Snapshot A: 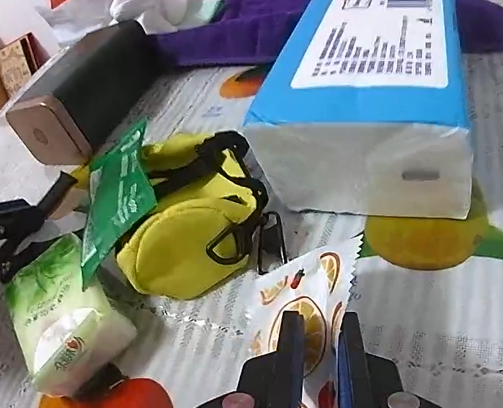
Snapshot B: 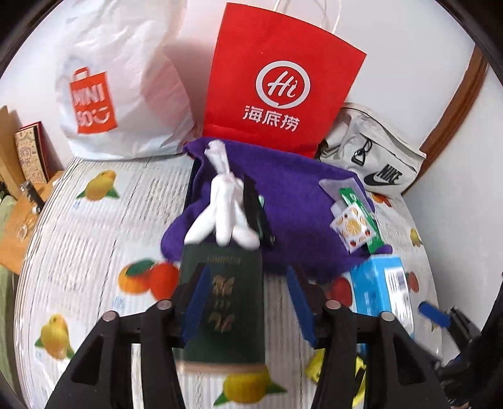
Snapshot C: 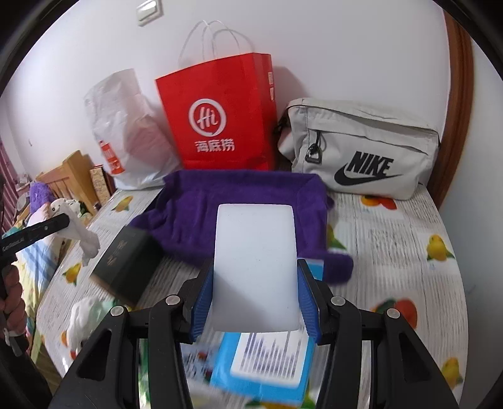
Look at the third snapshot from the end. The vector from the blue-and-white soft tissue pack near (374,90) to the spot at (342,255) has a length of 66 mm.
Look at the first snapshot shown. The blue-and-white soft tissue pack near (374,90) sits 145 mm from the camera.
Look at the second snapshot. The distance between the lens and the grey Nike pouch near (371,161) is 348 mm.
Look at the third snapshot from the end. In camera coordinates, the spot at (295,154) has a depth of 161 mm.
